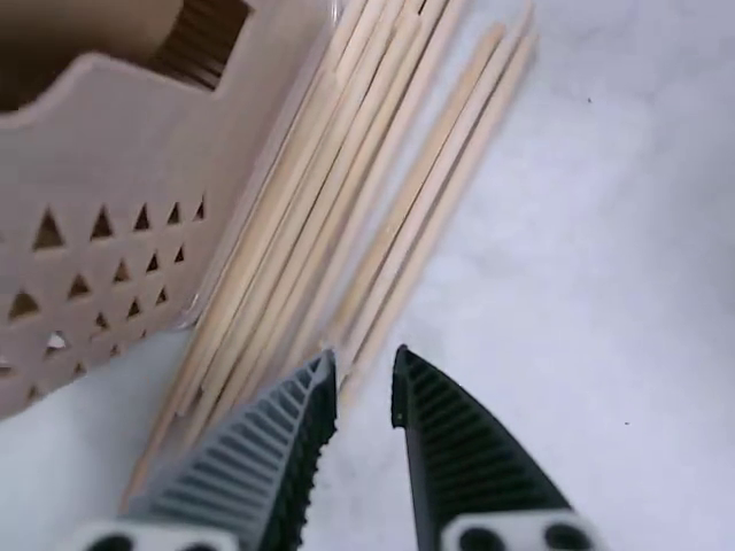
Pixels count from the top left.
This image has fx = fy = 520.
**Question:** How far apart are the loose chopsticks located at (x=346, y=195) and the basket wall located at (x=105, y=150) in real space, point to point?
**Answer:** 9.5 centimeters

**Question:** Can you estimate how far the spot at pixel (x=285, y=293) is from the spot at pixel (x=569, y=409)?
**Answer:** 11.4 centimeters

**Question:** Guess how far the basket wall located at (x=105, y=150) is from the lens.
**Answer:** 10.4 centimeters

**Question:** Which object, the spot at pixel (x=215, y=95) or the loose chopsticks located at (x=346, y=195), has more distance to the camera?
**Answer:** the loose chopsticks located at (x=346, y=195)

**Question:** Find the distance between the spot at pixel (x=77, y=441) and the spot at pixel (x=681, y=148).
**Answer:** 26.5 centimeters

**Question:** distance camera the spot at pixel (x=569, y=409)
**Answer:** 19.0 centimeters

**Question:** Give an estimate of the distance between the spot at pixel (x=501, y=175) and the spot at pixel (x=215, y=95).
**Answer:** 9.9 centimeters

